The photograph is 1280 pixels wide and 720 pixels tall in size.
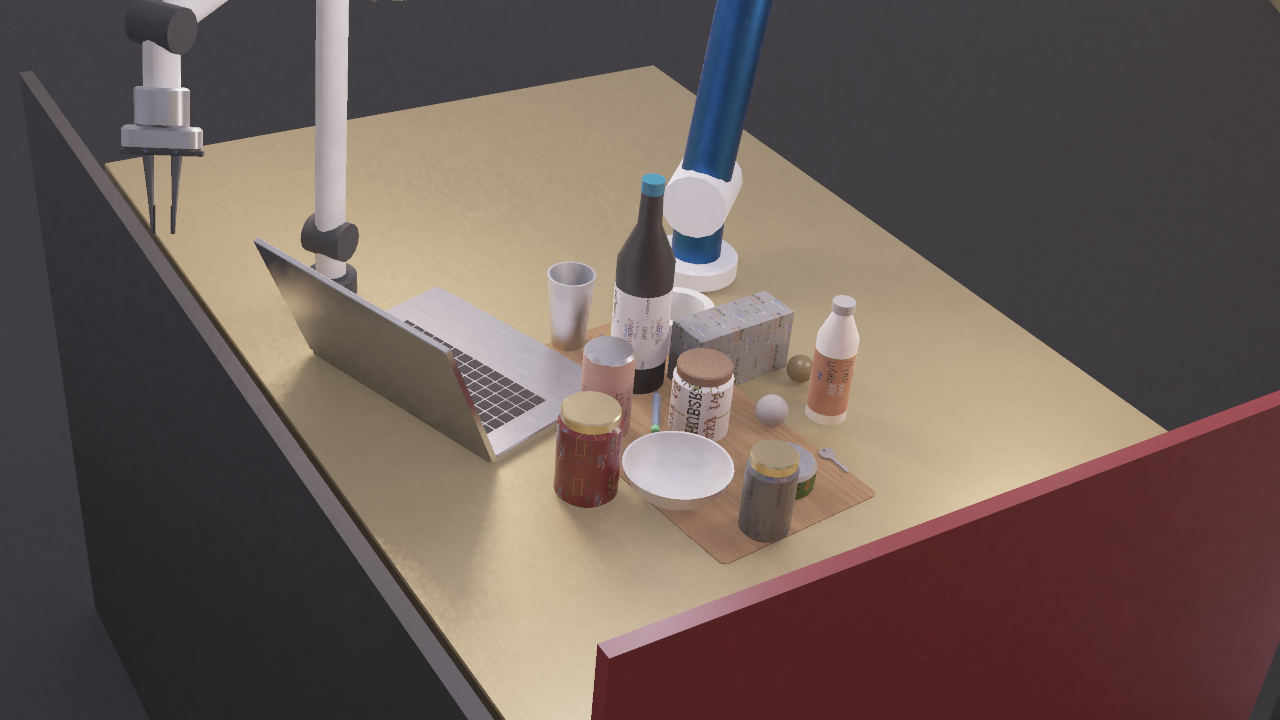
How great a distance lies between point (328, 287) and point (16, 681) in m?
1.349

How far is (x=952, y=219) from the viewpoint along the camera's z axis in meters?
4.626

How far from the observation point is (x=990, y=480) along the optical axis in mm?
2074

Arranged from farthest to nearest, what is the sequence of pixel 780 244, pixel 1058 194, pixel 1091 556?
pixel 1058 194
pixel 780 244
pixel 1091 556

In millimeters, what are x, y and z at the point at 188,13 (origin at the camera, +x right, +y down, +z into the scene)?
(-517, -397, 1869)

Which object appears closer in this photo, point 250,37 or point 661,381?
point 661,381

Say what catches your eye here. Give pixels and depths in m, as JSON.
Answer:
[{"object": "cup", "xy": [569, 303], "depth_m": 2.193}, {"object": "bottle", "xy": [833, 364], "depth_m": 2.095}]

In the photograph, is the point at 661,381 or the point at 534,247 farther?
the point at 534,247

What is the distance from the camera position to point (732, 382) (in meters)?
2.058

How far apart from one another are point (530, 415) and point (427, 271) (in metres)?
0.403

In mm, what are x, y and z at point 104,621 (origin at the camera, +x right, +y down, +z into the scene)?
(-984, 480, 3000)

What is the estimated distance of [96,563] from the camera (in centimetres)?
292.2

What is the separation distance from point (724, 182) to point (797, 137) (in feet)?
8.919

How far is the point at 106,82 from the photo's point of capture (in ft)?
16.230

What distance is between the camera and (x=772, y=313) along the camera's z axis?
2193 mm

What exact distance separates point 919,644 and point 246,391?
0.784 metres

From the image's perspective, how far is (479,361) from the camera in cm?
218.6

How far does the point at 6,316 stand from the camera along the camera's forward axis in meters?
3.848
